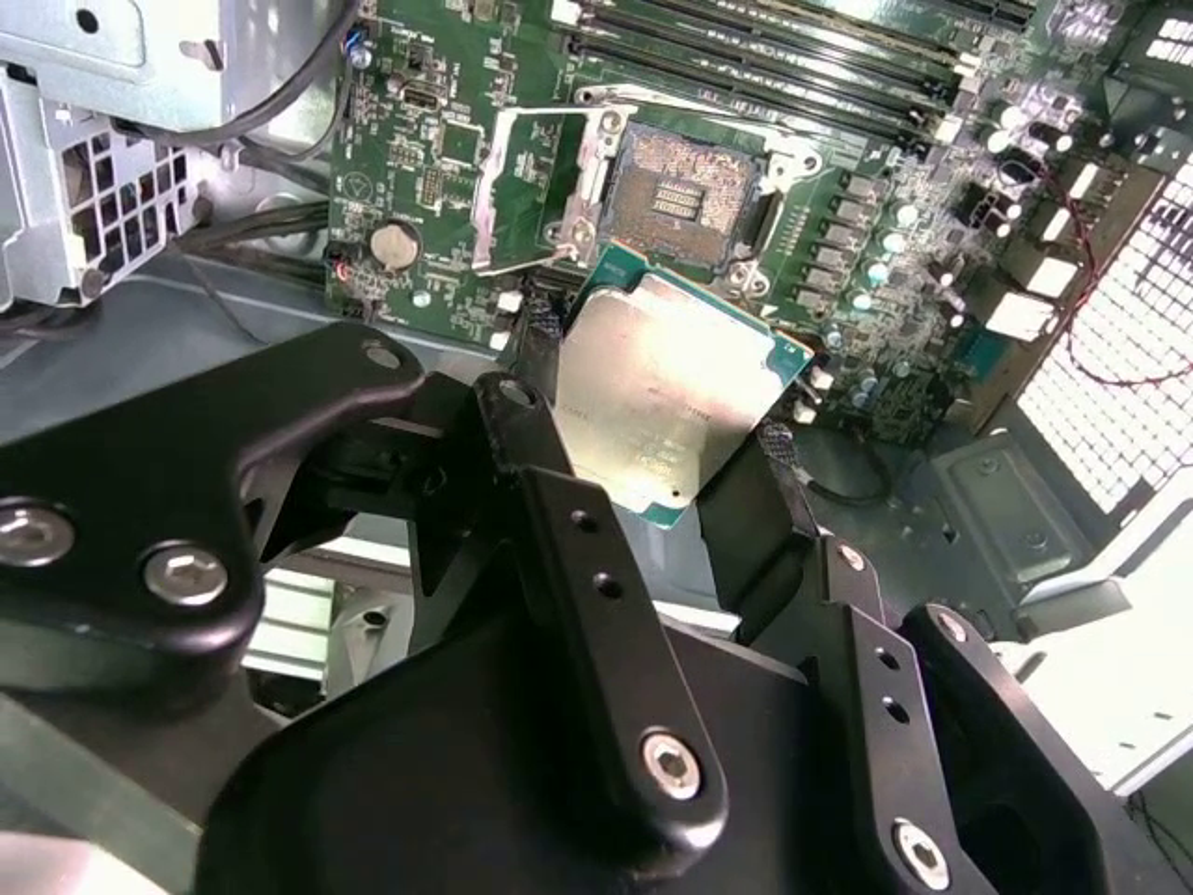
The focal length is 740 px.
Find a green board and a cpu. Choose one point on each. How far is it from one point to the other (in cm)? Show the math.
Green board: at (431, 112), depth ≈ 29.1 cm
Cpu: at (675, 396), depth ≈ 14.6 cm
Offset in the image plane ≈ 14.6 cm
Depth offset = 29.1 − 14.6 = 14.5 cm
Total distance = √(offset in the image plane² + depth offset²) = √(14.6² + 14.5²) = 20.6 cm
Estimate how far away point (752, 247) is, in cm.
31.8
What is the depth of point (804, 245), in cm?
31.9
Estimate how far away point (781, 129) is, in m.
0.290
